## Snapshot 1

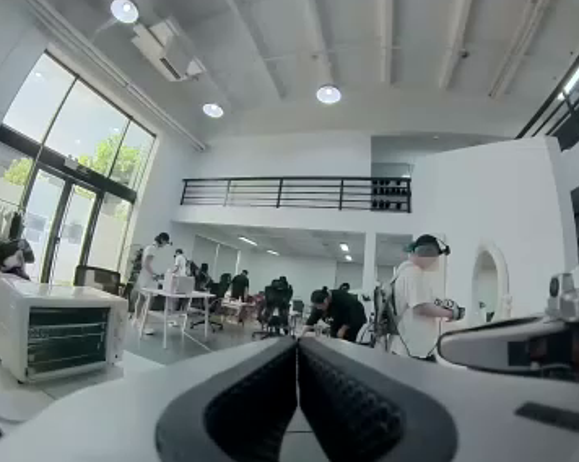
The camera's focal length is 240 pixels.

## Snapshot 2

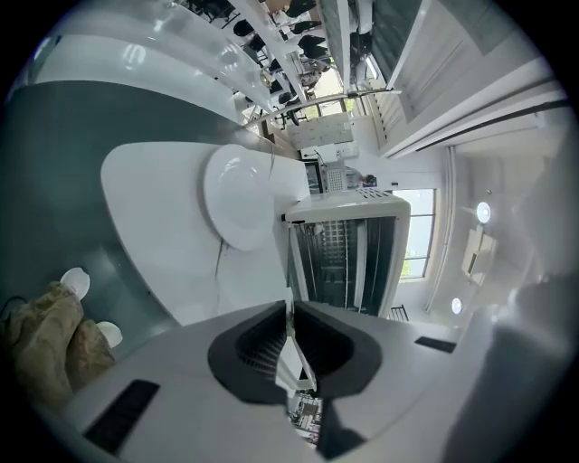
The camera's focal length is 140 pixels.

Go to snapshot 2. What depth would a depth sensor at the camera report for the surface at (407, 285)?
roughly 4.33 meters

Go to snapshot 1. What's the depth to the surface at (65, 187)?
roughly 4.08 meters

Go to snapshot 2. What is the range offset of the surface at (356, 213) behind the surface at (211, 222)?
roughly 0.10 meters

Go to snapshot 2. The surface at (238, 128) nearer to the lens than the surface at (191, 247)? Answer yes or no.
no

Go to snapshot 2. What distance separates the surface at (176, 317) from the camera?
roughly 0.10 meters

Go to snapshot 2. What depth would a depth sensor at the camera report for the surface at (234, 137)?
roughly 1.21 meters

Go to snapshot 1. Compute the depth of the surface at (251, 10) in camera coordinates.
roughly 4.03 meters

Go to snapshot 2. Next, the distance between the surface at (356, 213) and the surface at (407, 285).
roughly 6.56 meters

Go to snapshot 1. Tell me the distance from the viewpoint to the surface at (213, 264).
roughly 7.93 meters

